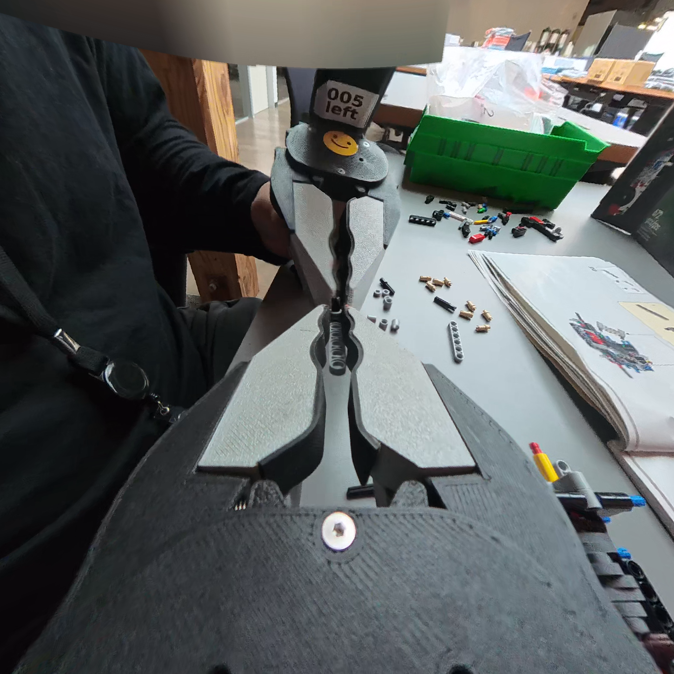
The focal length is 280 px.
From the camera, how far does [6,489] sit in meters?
0.143

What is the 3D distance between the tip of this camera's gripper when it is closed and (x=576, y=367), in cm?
20.8

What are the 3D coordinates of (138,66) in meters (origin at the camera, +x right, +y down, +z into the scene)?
(-0.180, -0.246, 0.257)

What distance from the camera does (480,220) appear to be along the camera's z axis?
1.417ft

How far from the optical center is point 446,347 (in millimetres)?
250

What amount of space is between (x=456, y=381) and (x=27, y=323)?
273 mm

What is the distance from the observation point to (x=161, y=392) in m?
0.223

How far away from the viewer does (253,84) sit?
12.027 feet

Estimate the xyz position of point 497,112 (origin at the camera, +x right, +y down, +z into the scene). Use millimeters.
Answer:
(288, -402, 507)

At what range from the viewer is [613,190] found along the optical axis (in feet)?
1.532

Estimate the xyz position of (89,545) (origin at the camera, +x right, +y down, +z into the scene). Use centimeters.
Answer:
(-15.3, 12.9, 17.5)

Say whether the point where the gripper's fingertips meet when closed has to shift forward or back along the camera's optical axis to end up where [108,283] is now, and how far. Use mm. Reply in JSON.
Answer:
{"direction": "forward", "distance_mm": 55}

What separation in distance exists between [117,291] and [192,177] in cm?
14.4

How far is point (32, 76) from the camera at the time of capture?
0.158 meters

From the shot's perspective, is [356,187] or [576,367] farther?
[576,367]

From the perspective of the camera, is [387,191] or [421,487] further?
[387,191]

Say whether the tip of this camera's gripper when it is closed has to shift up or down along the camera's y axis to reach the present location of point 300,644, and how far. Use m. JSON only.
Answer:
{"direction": "down", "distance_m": 0.056}

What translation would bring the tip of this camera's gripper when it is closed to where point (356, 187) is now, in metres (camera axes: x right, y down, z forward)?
(0.014, -0.088, 0.041)

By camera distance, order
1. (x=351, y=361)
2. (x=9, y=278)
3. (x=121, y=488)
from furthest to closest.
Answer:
1. (x=121, y=488)
2. (x=9, y=278)
3. (x=351, y=361)

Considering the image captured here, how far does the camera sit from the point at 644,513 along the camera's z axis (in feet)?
0.560

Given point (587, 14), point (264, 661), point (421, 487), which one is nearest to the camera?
point (264, 661)

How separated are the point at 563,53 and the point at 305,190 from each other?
306.99 inches

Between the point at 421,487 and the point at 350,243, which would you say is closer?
the point at 421,487

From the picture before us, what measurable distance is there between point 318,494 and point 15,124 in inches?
10.06

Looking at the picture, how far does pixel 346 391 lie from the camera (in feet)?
0.684

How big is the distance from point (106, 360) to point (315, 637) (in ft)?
0.670
